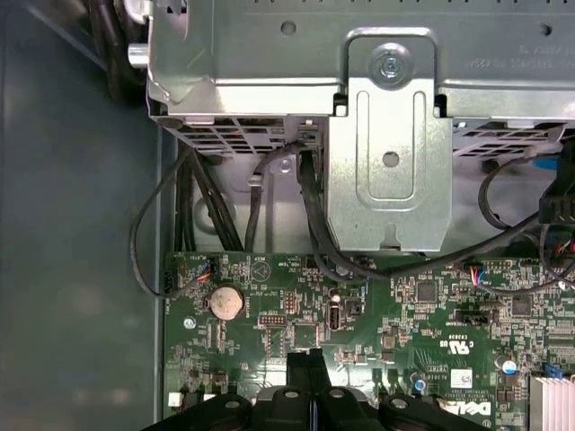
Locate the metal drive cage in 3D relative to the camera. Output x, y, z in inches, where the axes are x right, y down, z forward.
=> [1.5, -1.0, 5.5]
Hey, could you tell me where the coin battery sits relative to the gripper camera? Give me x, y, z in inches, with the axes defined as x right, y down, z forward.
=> [-1.4, 2.0, 8.5]
